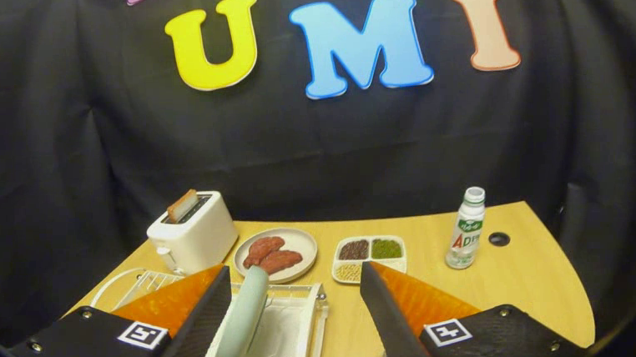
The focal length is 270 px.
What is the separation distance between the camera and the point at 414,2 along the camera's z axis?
0.54 m

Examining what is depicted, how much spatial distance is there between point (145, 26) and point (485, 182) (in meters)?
1.23

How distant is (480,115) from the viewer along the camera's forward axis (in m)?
0.66

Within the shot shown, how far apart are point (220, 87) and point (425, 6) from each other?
0.63 m

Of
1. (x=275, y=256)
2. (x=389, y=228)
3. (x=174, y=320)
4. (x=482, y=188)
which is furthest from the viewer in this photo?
(x=482, y=188)

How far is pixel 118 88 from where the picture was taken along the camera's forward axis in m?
0.72

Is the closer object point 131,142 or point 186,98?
point 186,98

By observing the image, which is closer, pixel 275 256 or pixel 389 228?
pixel 275 256

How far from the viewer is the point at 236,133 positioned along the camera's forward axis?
30.17 inches

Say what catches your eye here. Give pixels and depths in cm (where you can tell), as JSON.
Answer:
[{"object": "pale green plate", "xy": [241, 318]}, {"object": "bottle", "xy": [467, 228], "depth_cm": 43.3}, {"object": "white toaster", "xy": [194, 233], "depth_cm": 54.5}, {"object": "clear dish rack", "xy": [293, 349]}, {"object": "wooden table", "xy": [510, 282], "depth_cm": 40.7}]

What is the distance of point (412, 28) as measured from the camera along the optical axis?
0.58m

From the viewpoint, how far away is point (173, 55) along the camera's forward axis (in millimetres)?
666

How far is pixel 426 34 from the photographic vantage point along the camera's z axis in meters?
0.58

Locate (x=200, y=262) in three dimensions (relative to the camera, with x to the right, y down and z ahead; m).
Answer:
(-0.260, 0.223, 0.553)

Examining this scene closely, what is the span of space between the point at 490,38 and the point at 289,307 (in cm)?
89.0

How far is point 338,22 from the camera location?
0.60 m

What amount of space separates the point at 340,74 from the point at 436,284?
612 mm

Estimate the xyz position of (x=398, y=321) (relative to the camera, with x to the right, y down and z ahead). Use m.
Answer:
(0.032, 0.064, 0.090)
